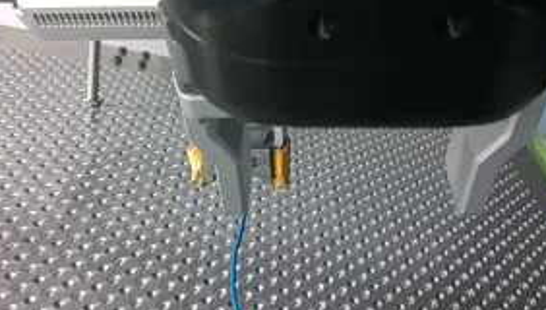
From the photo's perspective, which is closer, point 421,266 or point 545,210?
point 421,266

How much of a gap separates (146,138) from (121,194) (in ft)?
0.333

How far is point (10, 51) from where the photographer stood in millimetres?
730

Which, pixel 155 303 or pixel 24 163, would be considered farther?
pixel 24 163

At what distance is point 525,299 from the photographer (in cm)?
52.3

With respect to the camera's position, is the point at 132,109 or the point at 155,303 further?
the point at 132,109

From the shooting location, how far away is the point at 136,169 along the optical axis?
57.7 centimetres

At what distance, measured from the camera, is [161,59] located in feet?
2.599

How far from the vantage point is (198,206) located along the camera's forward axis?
0.544 meters

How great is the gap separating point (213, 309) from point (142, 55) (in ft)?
1.460

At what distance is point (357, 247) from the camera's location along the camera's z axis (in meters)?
0.535

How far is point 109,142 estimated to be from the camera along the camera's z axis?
605 mm

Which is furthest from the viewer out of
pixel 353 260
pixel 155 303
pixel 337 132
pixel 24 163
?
pixel 337 132

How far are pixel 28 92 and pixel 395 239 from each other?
0.423m

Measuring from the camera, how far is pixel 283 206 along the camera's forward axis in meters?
0.569

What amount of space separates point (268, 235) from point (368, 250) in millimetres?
93

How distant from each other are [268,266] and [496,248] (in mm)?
245

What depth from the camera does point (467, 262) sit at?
21.69 inches

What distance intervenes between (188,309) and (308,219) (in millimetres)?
160

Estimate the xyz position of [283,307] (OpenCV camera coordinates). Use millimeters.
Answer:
(8, 119, 459)

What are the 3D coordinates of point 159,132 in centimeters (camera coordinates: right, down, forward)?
(-12.1, -2.4, 64.1)

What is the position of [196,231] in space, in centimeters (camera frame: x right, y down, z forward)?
(-6.6, 6.7, 51.5)

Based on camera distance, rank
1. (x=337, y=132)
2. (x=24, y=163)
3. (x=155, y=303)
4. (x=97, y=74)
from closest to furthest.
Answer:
(x=155, y=303), (x=24, y=163), (x=97, y=74), (x=337, y=132)
